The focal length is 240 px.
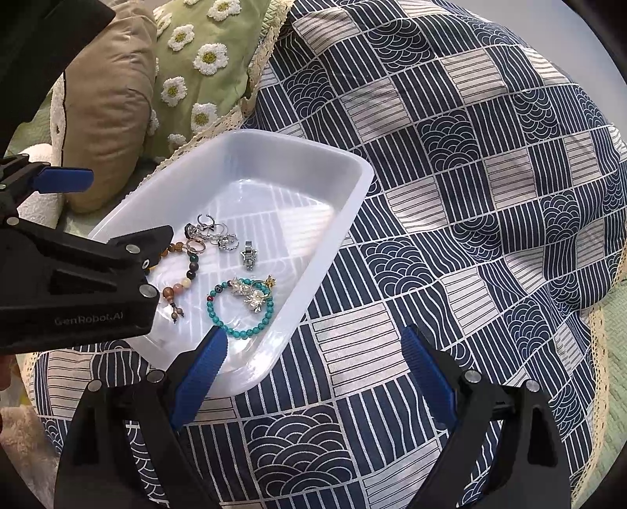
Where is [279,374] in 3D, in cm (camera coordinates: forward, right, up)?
(17.7, -2.6, -9.1)

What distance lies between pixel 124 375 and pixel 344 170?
32.0 centimetres

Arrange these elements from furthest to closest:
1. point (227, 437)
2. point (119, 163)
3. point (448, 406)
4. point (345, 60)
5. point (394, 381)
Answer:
point (345, 60) > point (119, 163) > point (394, 381) > point (227, 437) > point (448, 406)

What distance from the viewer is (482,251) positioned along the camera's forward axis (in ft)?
0.93

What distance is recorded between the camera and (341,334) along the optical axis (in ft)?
0.67

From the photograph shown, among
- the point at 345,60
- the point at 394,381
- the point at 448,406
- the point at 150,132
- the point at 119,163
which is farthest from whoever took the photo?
the point at 150,132

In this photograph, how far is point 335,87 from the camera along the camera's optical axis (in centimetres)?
25.8

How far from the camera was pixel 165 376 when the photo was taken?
6.7cm

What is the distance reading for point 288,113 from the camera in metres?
0.31

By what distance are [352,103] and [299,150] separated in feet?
0.32

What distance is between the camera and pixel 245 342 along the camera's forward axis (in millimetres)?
191

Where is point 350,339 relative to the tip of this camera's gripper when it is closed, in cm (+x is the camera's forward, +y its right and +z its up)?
(7.2, 3.2, -3.2)

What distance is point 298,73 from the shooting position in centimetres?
27.1

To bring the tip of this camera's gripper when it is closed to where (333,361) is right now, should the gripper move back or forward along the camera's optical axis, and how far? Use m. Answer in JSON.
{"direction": "forward", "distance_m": 0.058}

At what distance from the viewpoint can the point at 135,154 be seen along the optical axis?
0.748 feet

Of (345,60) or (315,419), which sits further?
(345,60)

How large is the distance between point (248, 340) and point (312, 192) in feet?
0.67

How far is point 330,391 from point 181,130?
360 millimetres

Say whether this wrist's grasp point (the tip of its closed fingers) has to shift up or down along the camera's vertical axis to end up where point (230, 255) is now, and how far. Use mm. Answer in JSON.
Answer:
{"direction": "up", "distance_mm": 41}

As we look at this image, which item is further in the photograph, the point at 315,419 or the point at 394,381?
the point at 394,381

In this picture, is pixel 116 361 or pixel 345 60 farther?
pixel 345 60

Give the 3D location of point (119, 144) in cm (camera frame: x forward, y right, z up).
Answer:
(18.5, -21.9, 13.2)

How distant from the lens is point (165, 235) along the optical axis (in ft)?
0.39

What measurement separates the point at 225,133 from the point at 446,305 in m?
0.35

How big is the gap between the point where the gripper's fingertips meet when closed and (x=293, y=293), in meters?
0.03

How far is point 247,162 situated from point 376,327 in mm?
270

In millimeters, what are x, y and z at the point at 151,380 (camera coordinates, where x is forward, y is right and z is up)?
(63, -56, -42)
